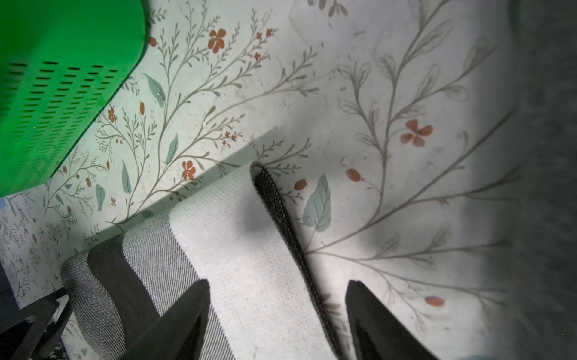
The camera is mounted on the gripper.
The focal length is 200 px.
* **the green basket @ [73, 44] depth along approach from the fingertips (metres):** 0.08
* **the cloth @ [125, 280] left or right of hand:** left
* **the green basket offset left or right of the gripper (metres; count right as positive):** -0.13
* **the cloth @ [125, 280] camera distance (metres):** 0.19
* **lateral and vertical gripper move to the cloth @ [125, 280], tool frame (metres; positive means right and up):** (-0.14, -0.08)
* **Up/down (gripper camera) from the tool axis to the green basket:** up
